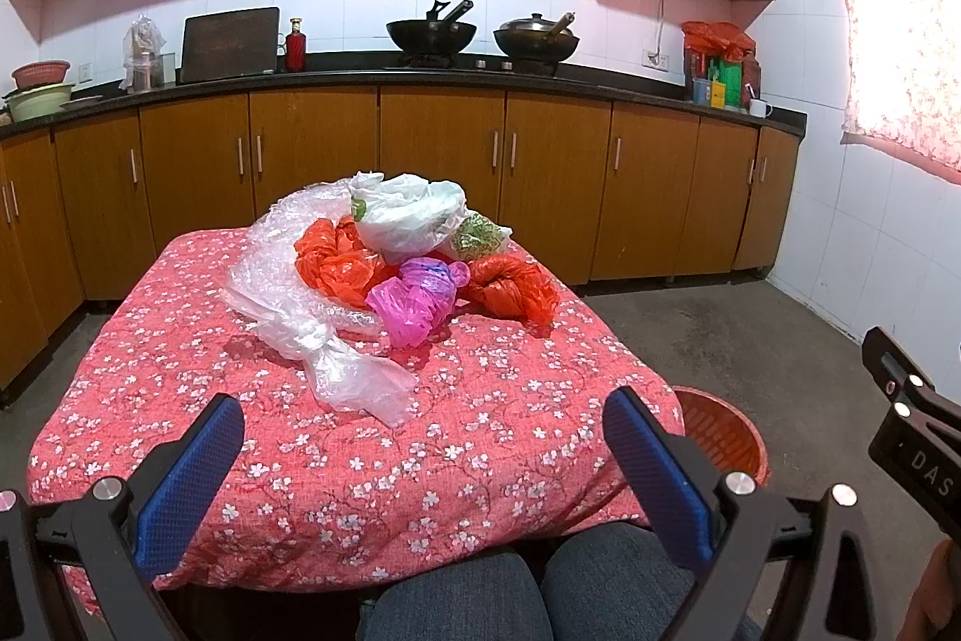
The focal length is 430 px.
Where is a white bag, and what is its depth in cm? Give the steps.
Location: (412, 214)
Edges: (356, 218), (461, 221)
Size in pixels = sqrt((461 - 356)**2 + (221 - 218)**2) = 105 px
Real size ~ 10.1 cm
Depth = focal length * real size / size in pixels = 430 * 10.1 / 105 = 41.4 cm
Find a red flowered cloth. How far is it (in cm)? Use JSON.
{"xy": [329, 500], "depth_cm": 23.9}
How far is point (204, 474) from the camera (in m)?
0.09
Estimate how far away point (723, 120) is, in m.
1.31
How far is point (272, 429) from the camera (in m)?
0.28
